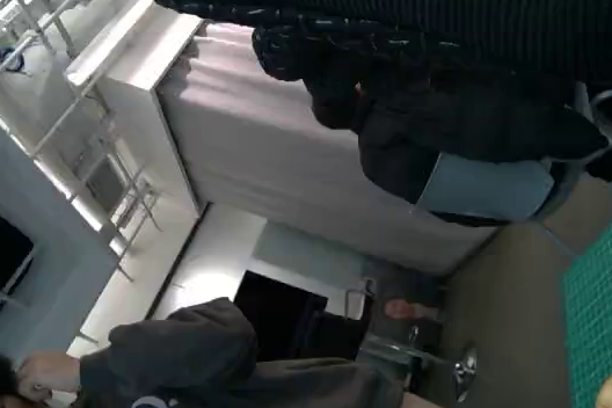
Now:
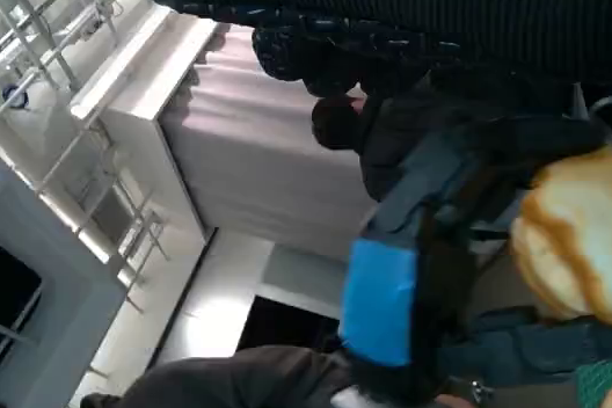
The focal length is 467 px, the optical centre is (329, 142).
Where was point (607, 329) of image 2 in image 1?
moved
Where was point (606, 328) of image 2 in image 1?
moved
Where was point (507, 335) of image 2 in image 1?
moved
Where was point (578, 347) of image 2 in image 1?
moved
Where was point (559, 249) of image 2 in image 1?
moved
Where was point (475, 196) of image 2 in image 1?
moved
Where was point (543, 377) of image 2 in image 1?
moved
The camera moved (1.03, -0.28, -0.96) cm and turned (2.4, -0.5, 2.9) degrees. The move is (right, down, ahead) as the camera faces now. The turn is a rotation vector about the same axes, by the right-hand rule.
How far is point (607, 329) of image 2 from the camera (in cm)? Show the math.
Match in image 1: it moved, so can't triangulate
Depth by eye: about 15.2 cm
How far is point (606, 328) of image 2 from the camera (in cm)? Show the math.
Match in image 1: it moved, so can't triangulate
Depth by eye: about 15.2 cm
